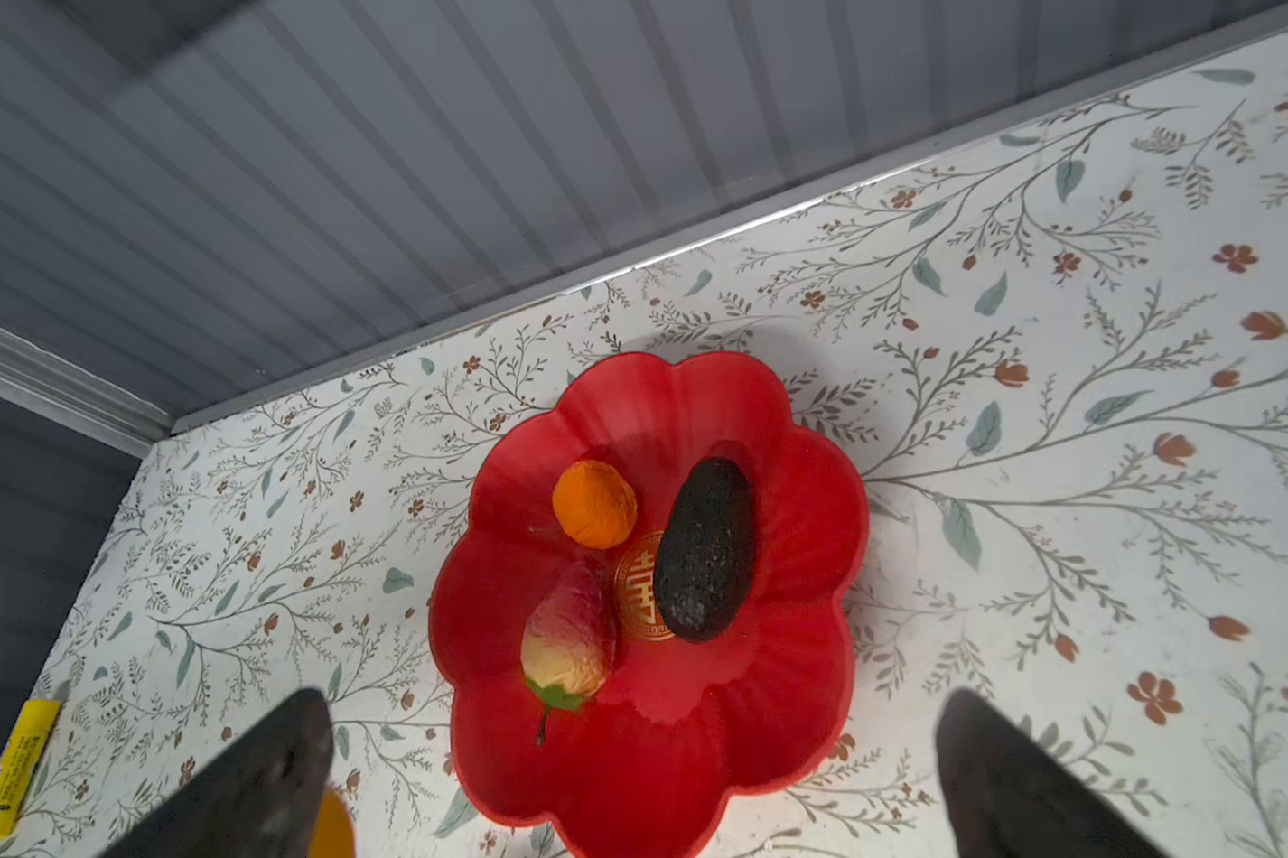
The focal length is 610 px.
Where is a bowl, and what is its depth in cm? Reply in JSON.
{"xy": [646, 817], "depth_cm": 27.4}
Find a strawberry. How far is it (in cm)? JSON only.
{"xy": [566, 644], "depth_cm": 31.4}
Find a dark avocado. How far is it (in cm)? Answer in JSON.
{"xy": [702, 550], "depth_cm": 30.5}
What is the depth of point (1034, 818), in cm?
7.6
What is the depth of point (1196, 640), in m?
0.246
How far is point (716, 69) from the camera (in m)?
0.425
